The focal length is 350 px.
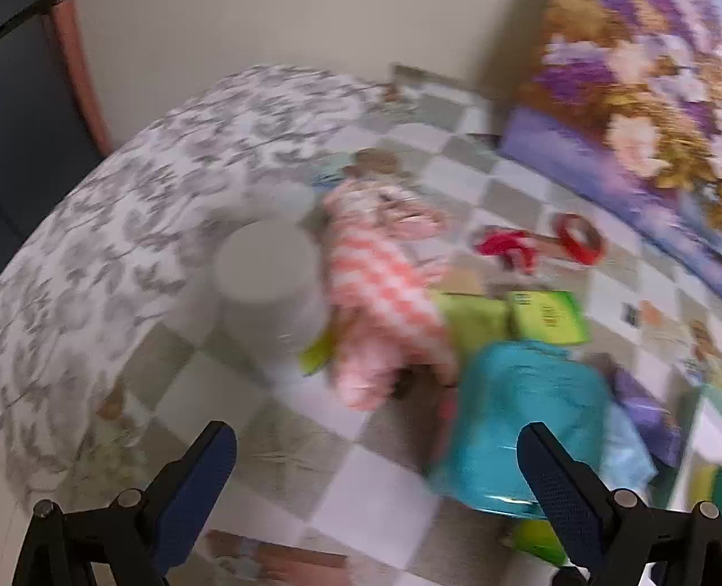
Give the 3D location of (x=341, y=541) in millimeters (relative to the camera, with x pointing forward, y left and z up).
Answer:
(170, 13, -148)

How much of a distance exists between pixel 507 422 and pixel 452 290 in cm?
12.8

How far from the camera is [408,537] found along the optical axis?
17.1cm

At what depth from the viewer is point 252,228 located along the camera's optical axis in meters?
0.16

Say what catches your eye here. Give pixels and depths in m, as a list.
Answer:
- teal container (527, 382): 0.139 m
- white bottle (269, 284): 0.147 m
- pink striped cloth (382, 307): 0.187 m

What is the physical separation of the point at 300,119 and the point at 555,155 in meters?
0.32

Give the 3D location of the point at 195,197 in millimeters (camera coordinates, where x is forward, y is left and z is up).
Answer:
(324, 171, 102)

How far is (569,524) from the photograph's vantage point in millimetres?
62

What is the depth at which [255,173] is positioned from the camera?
1.123ft

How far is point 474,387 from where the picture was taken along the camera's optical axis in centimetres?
14.3

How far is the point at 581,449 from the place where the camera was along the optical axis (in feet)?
0.40

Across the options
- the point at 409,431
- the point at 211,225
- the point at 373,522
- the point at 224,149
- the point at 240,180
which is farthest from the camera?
the point at 224,149

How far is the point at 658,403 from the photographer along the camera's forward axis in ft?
0.58

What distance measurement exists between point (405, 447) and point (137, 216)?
343 mm

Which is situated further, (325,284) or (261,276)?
(325,284)

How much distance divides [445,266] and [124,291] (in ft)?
0.89

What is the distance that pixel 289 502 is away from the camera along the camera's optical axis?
0.597ft

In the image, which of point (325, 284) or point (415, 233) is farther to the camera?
point (415, 233)
